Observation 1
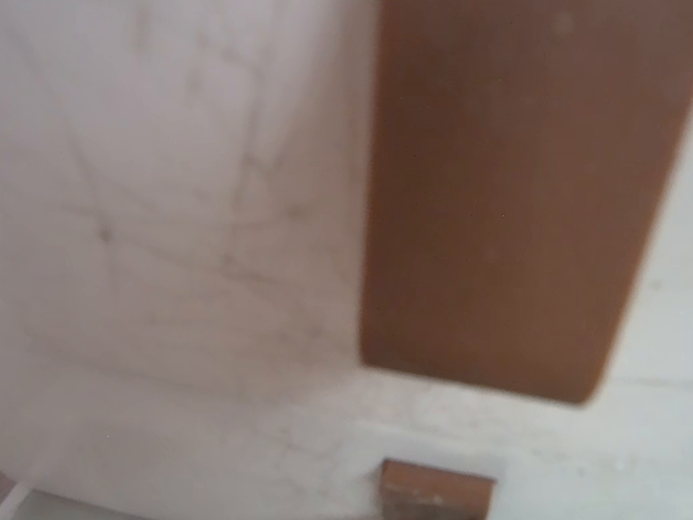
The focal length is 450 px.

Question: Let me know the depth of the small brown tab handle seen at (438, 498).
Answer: Somewhere near 7.3 centimetres.

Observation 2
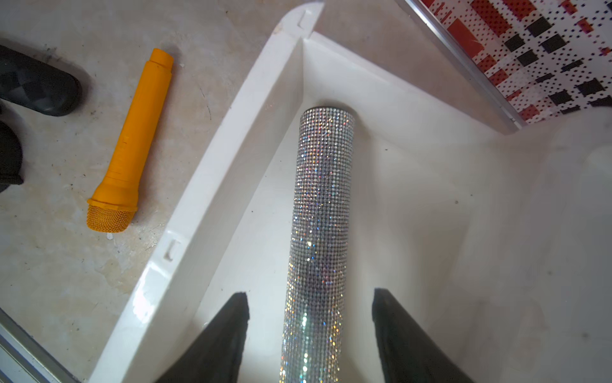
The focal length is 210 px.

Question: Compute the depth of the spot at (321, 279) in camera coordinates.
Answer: About 14.0 centimetres from the camera.

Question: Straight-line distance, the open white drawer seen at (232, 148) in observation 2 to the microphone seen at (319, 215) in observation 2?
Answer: Looks like 6.8 centimetres.

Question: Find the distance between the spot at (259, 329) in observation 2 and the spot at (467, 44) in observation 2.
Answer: approx 50.7 centimetres

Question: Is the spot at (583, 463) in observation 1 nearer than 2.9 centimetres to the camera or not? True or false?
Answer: false

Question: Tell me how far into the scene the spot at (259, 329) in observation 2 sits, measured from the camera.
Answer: Estimated at 16.6 centimetres.

